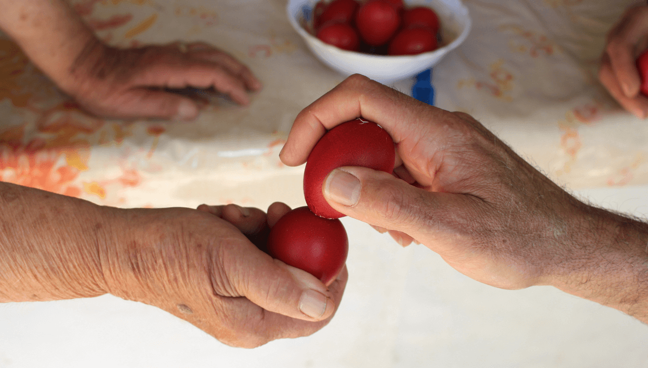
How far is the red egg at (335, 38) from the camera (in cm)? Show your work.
Endpoints: (318, 30), (359, 44)
True span ≈ 2.7 cm
Span in the image = √((359 - 318)² + (44 - 30)²) = 43 px
Focal length ≈ 1190 px
Distance = focal length · true span / span in the image = 1190 · 2.7 / 43 = 74.7 cm
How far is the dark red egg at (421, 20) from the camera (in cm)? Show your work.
Endpoints: (402, 17), (439, 23)
True span ≈ 2.4 cm
Span in the image = √((439 - 402)² + (23 - 17)²) = 37 px
Distance = focal length · true span / span in the image = 1190 · 2.4 / 37 = 77.2 cm
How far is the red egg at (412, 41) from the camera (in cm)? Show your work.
Endpoints: (389, 43), (437, 43)
True span ≈ 3.0 cm
Span in the image = 437 - 389 = 48 px
Distance = focal length · true span / span in the image = 1190 · 3.0 / 48 = 74.4 cm
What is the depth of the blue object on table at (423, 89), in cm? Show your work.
Endpoints: (429, 68), (429, 104)
True span ≈ 2.3 cm
Span in the image = 104 - 68 = 36 px
Distance = focal length · true span / span in the image = 1190 · 2.3 / 36 = 76.0 cm
